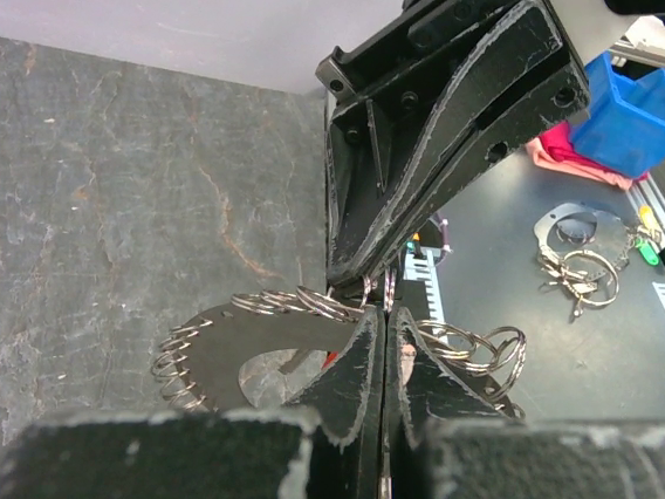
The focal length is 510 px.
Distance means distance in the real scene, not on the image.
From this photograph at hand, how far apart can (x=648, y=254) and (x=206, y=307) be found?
2.035 ft

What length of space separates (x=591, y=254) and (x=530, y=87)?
559 millimetres

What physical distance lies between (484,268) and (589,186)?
1.010 ft

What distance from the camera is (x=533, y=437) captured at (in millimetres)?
31

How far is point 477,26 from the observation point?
18.1 cm

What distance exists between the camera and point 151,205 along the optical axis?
1.906 ft

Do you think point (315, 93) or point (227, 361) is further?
point (315, 93)

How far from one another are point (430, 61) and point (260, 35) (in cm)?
61.9

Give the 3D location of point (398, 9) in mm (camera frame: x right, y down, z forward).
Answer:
(95, -341, 715)

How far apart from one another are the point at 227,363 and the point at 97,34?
2.390 feet

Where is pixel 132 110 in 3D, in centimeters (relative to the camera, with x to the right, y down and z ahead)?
(-25.0, -17.6, 67.4)

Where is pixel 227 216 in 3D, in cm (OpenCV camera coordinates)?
(-11.7, -3.8, 59.4)

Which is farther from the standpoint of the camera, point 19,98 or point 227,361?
point 19,98

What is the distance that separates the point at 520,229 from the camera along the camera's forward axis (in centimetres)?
68.2

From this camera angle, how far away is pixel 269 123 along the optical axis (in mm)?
717

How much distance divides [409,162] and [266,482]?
16.2 centimetres

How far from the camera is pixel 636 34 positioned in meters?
1.17

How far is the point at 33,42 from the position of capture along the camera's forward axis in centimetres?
71.8

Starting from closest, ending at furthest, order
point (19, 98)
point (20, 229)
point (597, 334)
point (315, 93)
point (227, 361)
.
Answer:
point (227, 361) → point (20, 229) → point (597, 334) → point (19, 98) → point (315, 93)

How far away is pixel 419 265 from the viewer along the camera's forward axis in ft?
1.98

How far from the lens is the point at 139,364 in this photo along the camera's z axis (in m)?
0.46

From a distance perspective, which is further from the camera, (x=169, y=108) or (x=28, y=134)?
(x=169, y=108)

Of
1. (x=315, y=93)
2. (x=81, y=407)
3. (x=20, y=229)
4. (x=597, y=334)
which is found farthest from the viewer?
(x=315, y=93)
